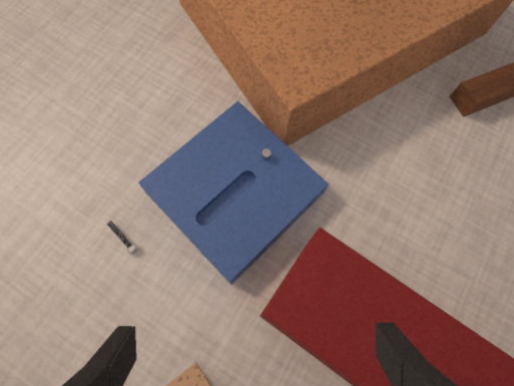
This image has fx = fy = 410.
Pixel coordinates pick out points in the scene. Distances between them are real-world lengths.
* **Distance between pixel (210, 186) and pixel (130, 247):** 6.1 cm
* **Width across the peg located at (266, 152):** 0.6 cm
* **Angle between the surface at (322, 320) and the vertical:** 90 deg
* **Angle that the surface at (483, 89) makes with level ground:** 0 deg
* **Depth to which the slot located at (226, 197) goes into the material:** 0.6 cm
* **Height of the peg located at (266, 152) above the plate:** 0.7 cm
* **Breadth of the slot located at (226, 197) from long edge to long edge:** 1.0 cm
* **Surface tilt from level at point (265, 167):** 0 deg
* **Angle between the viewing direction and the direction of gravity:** 18 deg
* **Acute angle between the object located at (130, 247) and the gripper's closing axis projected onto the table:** 46 deg
